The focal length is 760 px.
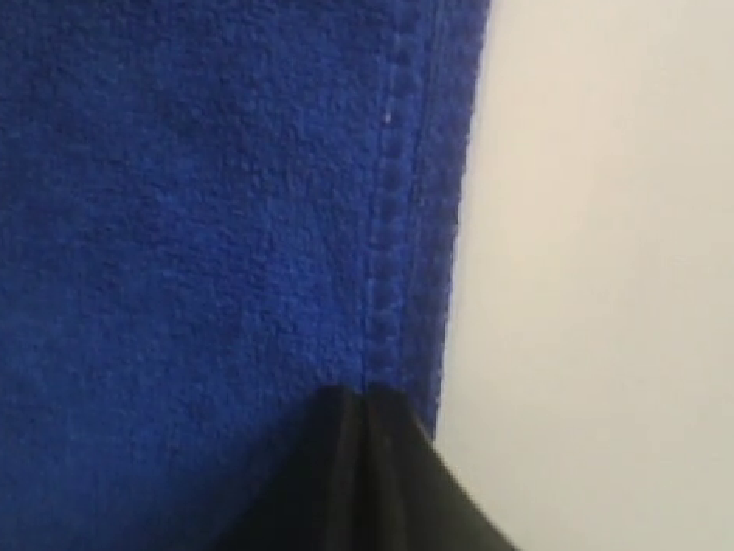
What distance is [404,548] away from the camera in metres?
0.076

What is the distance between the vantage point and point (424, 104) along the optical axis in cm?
11.0

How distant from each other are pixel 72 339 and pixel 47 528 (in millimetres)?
29

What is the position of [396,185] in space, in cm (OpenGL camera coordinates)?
(0.4, 1.3, -11.1)

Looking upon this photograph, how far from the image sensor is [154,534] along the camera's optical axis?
4.64 inches

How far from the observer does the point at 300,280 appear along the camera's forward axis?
0.112 meters

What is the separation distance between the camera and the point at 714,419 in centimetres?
12.1

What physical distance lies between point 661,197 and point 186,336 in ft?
0.242

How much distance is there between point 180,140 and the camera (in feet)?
0.362

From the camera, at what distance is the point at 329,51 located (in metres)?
0.109

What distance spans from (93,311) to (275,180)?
0.108 feet

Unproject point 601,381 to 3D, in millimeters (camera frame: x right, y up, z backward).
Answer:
(36, -16, -120)

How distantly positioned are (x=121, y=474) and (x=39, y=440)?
1.3cm

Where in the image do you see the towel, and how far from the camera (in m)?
(131, 187), 0.111 m

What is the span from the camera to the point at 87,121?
11.0cm
